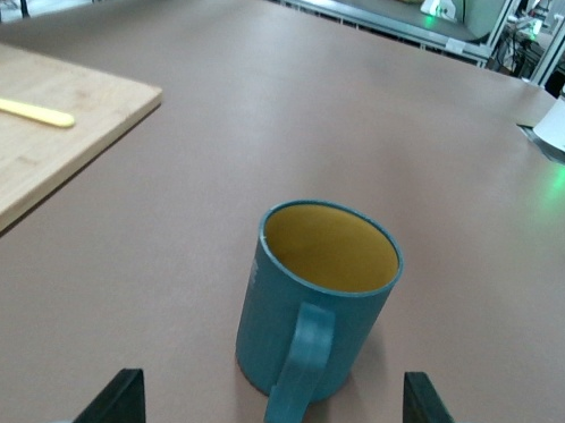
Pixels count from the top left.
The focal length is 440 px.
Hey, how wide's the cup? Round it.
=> From the image, the width of the cup is estimated at 7 cm.
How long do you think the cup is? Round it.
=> The object referred to as the cup is roughly 12 cm long.
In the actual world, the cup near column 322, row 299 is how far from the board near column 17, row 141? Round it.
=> Straight-line distance, the cup to the board: 33 cm.
